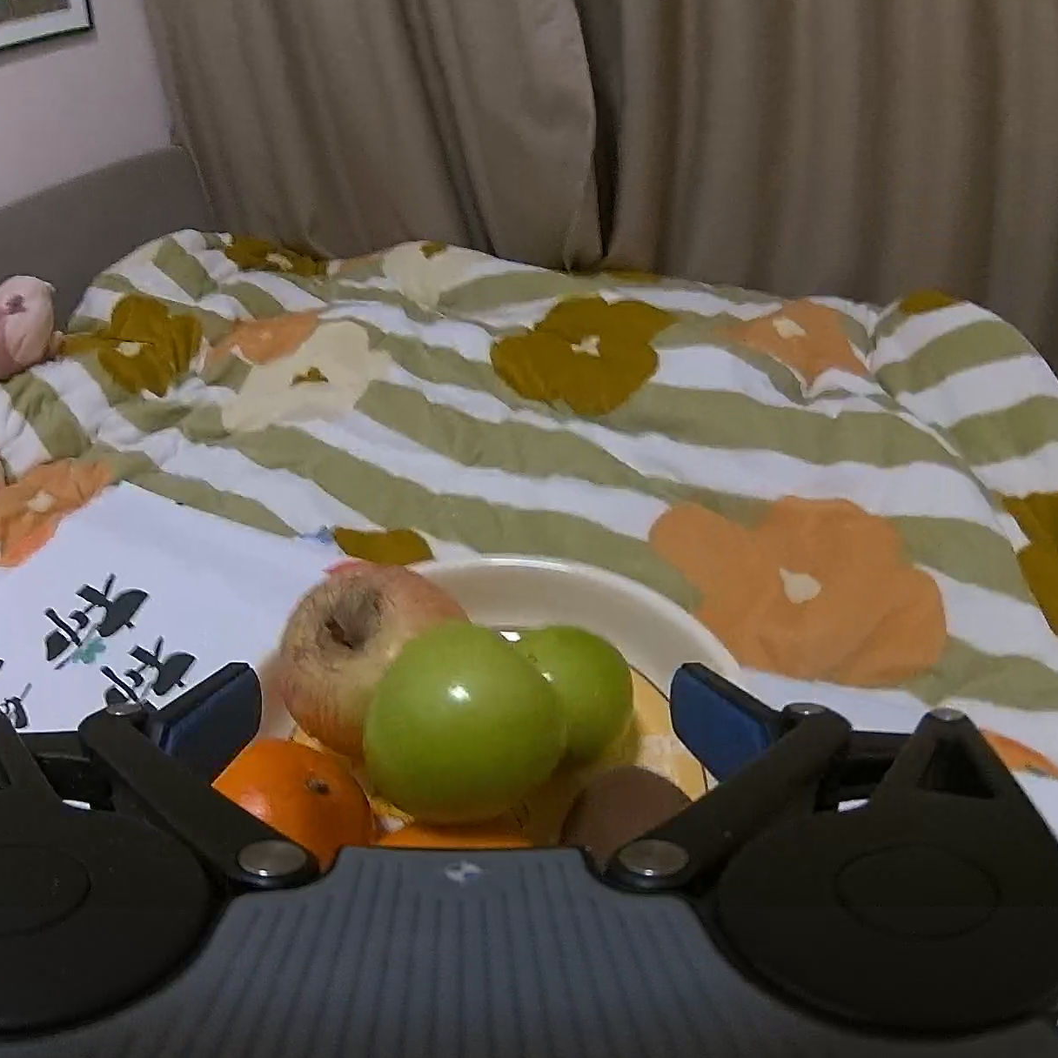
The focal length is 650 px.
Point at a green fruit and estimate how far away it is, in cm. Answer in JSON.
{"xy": [461, 733], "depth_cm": 15.6}
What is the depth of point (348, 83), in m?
1.162
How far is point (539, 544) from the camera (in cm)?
60.4
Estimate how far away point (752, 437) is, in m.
0.641
